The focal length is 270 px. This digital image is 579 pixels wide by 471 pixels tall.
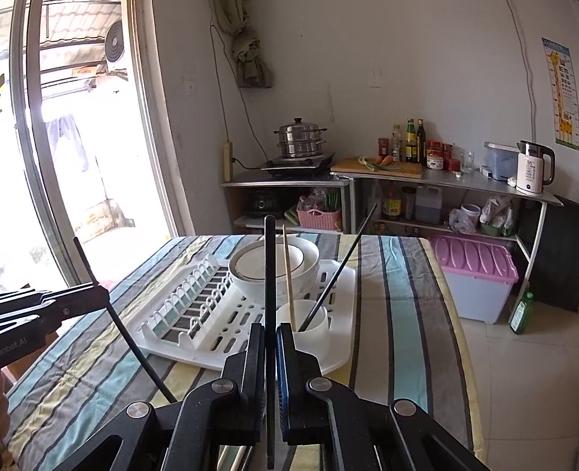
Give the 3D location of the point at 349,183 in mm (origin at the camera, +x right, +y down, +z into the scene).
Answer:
(288, -250, 1261)

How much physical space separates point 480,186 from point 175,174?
58.42 inches

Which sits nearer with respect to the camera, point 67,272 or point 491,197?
point 67,272

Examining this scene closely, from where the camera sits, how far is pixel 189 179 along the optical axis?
133.6cm

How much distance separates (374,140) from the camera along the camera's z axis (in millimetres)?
1532

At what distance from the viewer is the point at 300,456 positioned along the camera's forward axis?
21.5cm

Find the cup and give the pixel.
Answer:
(308, 325)

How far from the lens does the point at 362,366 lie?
1.060 ft

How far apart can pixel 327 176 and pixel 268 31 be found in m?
1.135

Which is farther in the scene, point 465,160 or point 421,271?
point 465,160

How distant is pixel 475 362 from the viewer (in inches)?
37.43

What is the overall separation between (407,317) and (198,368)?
0.333 meters

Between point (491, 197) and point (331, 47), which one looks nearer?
point (491, 197)

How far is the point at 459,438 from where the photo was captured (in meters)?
0.194

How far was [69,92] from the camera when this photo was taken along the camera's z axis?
1.969m

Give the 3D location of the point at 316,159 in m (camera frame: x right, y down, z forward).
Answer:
(0.143, -0.396, 1.377)

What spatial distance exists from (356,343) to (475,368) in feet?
3.418

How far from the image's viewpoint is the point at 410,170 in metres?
1.193
